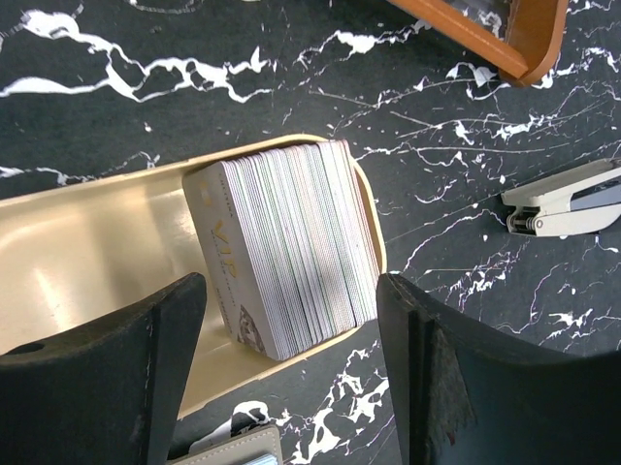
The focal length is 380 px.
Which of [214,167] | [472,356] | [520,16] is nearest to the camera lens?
[472,356]

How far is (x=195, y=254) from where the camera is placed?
0.194m

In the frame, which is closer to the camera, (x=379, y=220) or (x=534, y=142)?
(x=379, y=220)

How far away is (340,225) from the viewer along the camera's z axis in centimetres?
16.6

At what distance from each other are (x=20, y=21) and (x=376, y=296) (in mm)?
192

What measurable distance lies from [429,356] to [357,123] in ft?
0.584

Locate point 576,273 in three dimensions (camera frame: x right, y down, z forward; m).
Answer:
(0.240, 0.034, 0.341)

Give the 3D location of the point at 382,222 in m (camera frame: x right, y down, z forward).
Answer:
(0.046, -0.009, 0.248)

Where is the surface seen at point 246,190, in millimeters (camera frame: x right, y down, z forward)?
(-25, -18, 149)

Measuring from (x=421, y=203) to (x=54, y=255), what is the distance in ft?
0.701

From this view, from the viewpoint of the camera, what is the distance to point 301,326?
0.528 ft

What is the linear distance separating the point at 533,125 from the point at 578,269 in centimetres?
13.9

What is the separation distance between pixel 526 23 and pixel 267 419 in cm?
32.2

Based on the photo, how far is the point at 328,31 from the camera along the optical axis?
0.227 meters

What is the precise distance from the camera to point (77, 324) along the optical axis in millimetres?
173

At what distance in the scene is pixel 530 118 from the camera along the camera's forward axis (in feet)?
1.010

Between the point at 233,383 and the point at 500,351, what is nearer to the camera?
the point at 500,351

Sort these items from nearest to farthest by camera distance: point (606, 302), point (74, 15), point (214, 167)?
1. point (214, 167)
2. point (74, 15)
3. point (606, 302)

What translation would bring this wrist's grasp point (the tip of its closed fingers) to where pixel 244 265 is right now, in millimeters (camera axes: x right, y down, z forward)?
(-19, -5, 7)

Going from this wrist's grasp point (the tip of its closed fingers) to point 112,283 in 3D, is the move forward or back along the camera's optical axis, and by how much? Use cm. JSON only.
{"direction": "forward", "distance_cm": 2.9}

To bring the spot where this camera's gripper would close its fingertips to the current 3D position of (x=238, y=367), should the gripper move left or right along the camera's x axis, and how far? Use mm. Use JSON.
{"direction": "left", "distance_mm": 26}

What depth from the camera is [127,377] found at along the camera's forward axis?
0.082m

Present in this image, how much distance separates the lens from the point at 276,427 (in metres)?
0.213

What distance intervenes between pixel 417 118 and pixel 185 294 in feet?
0.662

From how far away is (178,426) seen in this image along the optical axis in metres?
0.197

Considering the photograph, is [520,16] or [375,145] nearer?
[375,145]

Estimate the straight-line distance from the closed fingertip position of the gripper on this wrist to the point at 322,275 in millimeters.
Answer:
20
